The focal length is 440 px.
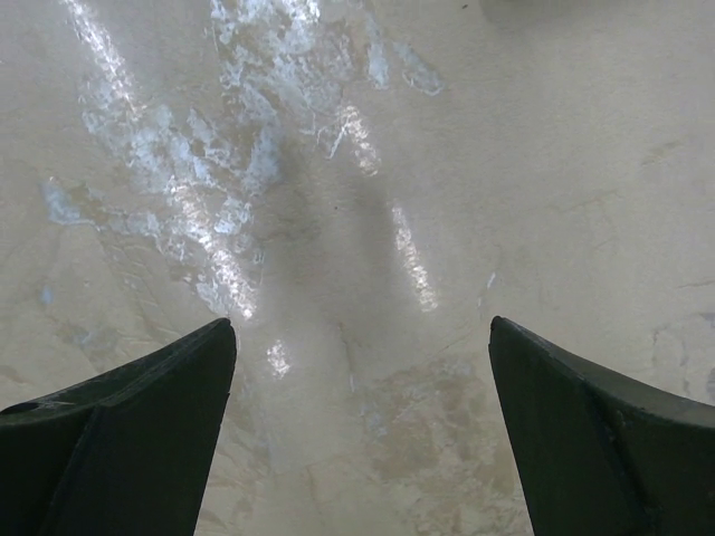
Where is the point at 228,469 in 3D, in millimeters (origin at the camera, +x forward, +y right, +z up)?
(262, -83, -117)

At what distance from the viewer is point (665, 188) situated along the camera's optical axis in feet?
0.815

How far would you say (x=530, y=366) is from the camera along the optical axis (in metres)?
0.112

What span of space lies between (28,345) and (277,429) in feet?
0.458

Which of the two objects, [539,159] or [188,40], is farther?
[539,159]

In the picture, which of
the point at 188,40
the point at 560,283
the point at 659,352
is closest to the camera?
the point at 188,40

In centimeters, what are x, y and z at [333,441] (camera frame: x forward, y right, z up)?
(26.6, -2.0, -10.1)

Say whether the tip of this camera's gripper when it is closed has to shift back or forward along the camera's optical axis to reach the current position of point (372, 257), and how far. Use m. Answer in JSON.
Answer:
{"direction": "forward", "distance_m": 0.089}

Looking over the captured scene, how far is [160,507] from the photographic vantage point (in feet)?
0.308

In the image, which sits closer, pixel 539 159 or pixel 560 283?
pixel 539 159

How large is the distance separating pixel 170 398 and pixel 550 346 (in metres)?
0.094

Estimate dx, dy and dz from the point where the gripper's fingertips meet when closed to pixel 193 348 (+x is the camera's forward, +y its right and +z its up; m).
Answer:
(-0.037, -0.043, -0.001)

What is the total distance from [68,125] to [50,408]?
7.17 inches

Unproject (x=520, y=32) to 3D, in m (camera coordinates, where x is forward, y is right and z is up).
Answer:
(0.217, 0.077, 0.121)

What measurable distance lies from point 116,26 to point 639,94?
262 millimetres

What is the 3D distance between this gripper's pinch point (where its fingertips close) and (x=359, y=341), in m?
0.103

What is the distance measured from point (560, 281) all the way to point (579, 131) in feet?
0.276

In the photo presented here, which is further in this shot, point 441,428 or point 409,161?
point 441,428

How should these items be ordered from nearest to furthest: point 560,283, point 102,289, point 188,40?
point 188,40 → point 102,289 → point 560,283

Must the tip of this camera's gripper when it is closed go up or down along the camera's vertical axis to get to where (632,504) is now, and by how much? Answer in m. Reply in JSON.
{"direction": "down", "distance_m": 0.019}

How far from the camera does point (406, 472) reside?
278 mm

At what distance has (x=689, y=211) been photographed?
25.4 cm

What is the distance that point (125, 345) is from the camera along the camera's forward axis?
23.4 centimetres

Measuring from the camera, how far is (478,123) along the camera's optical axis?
0.743 ft

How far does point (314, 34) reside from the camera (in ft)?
0.676

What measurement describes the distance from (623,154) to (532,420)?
19.4 cm

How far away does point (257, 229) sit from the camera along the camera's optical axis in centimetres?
22.7
